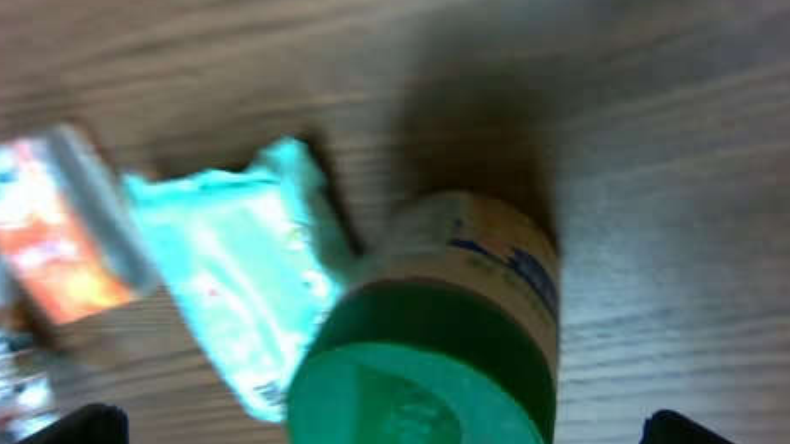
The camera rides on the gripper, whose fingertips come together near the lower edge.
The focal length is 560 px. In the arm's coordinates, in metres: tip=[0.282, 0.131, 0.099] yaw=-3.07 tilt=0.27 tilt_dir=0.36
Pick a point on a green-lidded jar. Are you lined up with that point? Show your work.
Green-lidded jar: at (422, 389)
Spot straight below the gripper: (426, 315)
Gap right in the image ≈ 0.002 m
Gap up in the image ≈ -0.013 m
Image right, in the arm's axes = (cos(yaw), sin(yaw)) = (cos(-3.07), sin(-3.07)) = (-0.997, -0.072)
Image up, in the arm's axes = (-sin(yaw), cos(yaw)) = (0.072, -0.997)
Move = gap right × image right + gap up × image up = 0.002 × (-0.997, -0.072) + (-0.013) × (0.072, -0.997) = (-0.003, 0.013) m
New position = tip + move = (0.282, 0.131) + (-0.003, 0.013) = (0.279, 0.144) m
Distance to move = √((-0.003)² + 0.013²) = 0.013 m
Lined up (within 0.02 m)? 0.013 < 0.02, so yes
